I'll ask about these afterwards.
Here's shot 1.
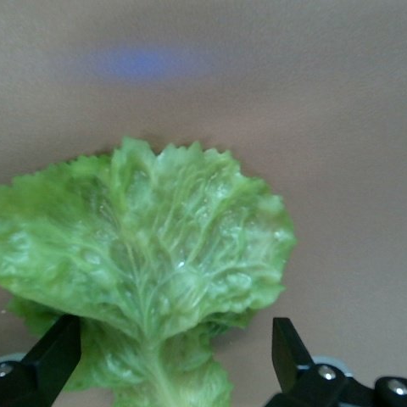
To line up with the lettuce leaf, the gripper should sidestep left.
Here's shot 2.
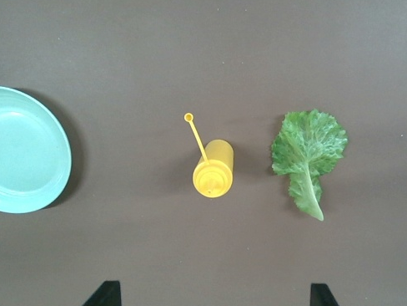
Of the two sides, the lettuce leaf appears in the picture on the right.
